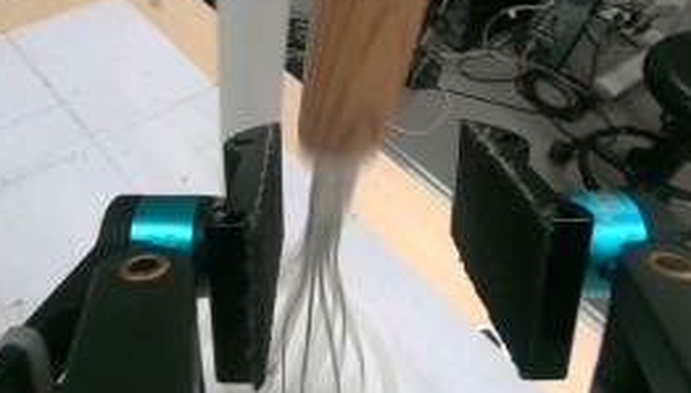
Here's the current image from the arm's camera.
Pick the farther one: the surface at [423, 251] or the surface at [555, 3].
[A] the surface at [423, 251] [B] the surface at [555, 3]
B

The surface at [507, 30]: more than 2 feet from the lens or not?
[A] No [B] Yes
B

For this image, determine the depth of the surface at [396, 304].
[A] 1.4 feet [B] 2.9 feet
A

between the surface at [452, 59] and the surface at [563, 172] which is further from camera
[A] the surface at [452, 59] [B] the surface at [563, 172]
A

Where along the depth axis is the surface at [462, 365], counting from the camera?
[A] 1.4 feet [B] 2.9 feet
A

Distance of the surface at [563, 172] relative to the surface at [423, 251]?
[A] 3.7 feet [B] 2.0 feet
A

